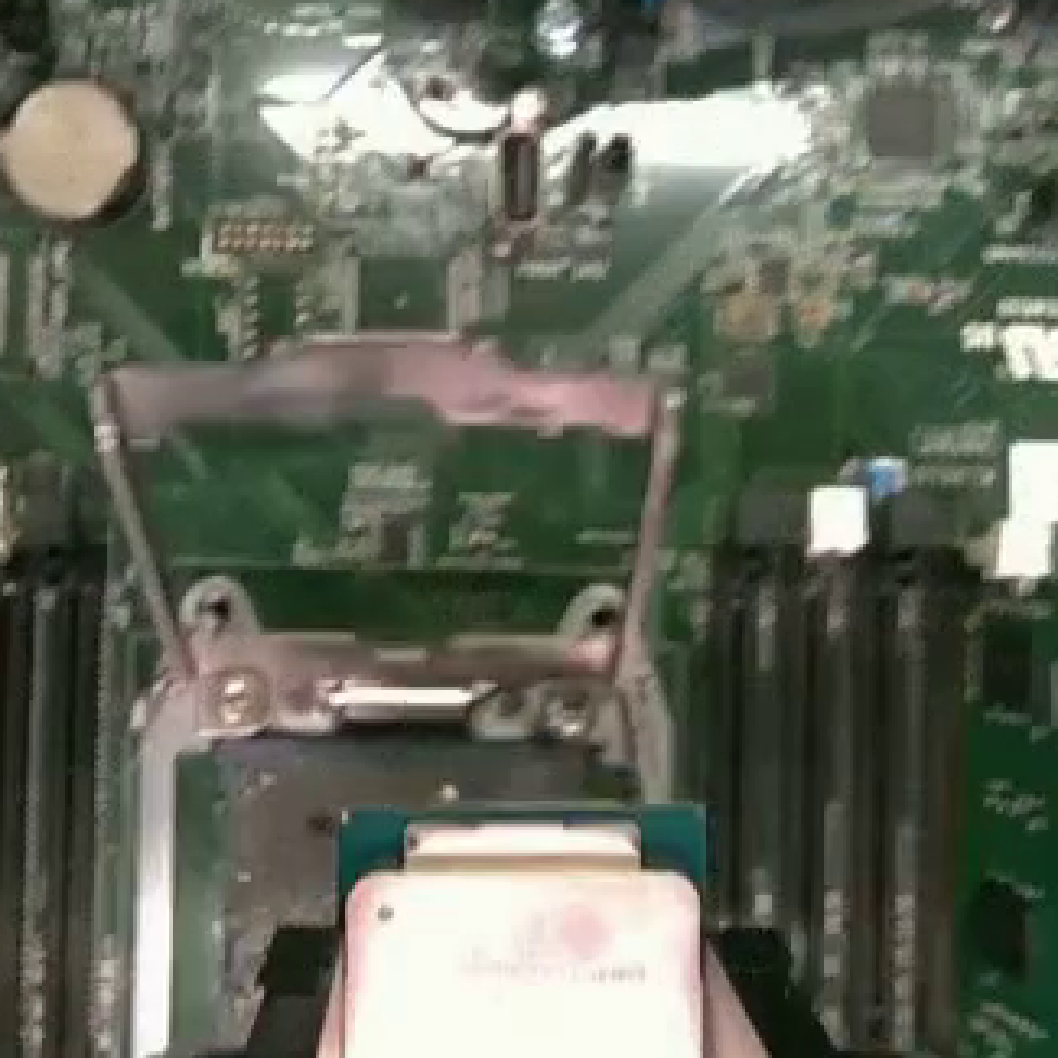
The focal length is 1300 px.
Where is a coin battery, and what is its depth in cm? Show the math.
Position in the image: (66, 148)
Edge pixels: (21, 99), (129, 207)
Span in the image = sqrt((129 - 21)^2 + (207 - 99)^2) = 153 px
True span: about 2.2 cm
Depth = focal length * true span / span in the image = 1300 * 2.2 / 153 = 18.7 cm
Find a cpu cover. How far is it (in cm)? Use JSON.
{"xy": [389, 375], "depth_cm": 18.8}
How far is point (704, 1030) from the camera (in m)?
0.15
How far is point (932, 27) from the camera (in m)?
0.19
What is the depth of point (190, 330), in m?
0.19
